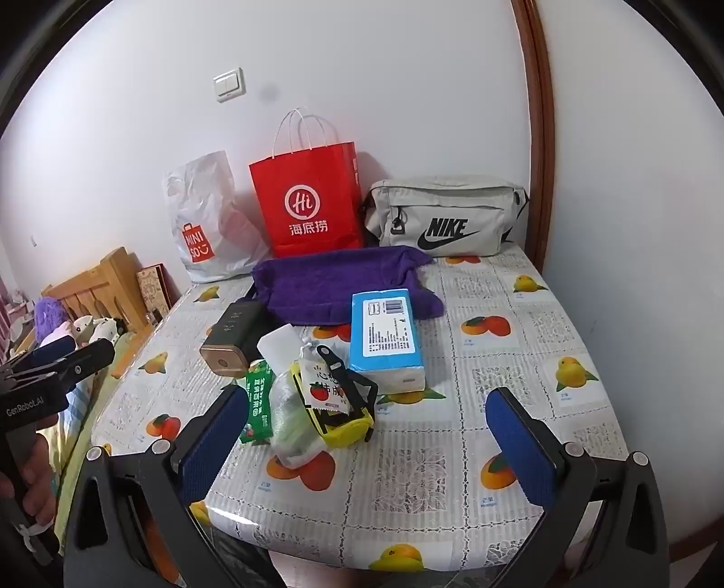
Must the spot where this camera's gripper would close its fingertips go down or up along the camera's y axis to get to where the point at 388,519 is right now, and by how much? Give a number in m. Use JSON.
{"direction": "down", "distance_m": 0.178}

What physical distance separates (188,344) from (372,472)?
441 mm

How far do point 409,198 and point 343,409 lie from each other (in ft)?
1.530

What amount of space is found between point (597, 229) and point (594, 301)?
0.529ft

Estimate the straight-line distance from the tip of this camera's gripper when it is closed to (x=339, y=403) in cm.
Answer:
17.7

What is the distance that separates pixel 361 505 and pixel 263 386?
0.197 metres

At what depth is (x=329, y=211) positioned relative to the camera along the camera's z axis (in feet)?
1.979

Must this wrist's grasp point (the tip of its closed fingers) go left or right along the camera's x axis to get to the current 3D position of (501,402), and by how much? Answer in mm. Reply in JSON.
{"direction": "right", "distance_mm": 50}

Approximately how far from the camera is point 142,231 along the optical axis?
76.3cm

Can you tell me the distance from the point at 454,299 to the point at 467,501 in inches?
13.95

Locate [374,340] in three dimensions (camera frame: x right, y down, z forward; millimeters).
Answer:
(9, 42, 355)

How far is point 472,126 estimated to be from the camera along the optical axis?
0.564 meters

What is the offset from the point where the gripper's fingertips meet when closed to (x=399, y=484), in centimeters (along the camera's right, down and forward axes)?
(3.3, 15.2, 12.5)

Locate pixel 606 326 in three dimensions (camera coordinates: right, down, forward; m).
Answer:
(0.509, 0.041, 0.434)

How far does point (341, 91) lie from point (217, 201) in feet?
1.319

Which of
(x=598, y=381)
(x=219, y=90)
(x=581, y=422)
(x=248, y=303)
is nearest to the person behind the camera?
(x=581, y=422)

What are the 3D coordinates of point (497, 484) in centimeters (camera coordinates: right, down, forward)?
(13.9, 18.9, 23.2)

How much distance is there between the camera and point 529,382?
32.9cm

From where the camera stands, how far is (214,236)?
56.8 centimetres

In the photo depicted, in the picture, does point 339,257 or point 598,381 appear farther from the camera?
point 339,257

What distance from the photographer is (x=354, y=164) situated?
0.600 metres

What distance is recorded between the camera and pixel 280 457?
0.275 meters

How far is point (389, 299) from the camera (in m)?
0.417

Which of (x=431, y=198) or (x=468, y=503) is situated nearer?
(x=468, y=503)

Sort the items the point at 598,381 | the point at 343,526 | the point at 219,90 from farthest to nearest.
the point at 219,90 → the point at 598,381 → the point at 343,526

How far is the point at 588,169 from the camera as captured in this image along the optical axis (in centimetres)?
40.8

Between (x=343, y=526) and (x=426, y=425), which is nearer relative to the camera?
(x=343, y=526)
